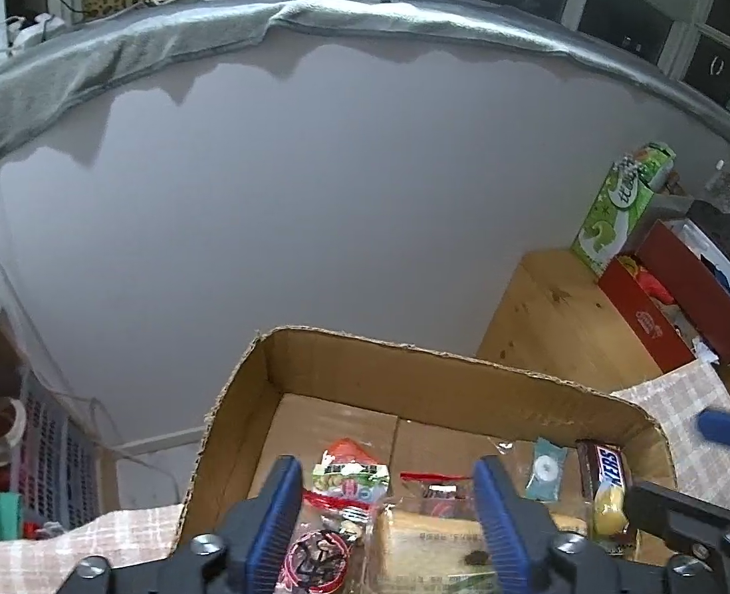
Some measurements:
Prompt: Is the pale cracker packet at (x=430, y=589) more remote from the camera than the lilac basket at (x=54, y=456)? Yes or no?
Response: no

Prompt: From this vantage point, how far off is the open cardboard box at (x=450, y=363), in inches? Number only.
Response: 9

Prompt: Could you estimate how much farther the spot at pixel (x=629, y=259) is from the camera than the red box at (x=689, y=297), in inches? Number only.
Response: 4

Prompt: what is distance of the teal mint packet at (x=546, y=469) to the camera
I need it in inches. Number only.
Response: 9

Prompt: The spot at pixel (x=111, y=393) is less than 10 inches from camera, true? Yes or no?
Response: no

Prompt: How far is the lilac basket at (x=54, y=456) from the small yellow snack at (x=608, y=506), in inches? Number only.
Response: 32

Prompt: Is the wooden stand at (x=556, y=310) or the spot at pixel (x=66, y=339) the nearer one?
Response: spot at pixel (x=66, y=339)

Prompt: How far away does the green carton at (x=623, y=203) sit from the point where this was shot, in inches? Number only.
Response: 27

